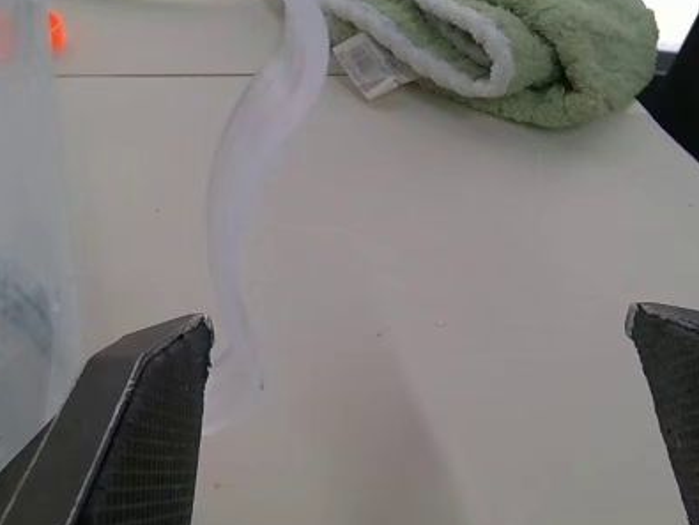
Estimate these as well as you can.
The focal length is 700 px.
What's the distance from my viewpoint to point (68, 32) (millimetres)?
228 millimetres
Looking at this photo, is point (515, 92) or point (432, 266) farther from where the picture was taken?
point (515, 92)
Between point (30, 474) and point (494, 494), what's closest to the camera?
point (30, 474)
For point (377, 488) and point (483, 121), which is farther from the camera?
point (483, 121)
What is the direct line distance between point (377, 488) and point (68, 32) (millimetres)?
179 millimetres
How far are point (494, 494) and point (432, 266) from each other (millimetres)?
73 millimetres
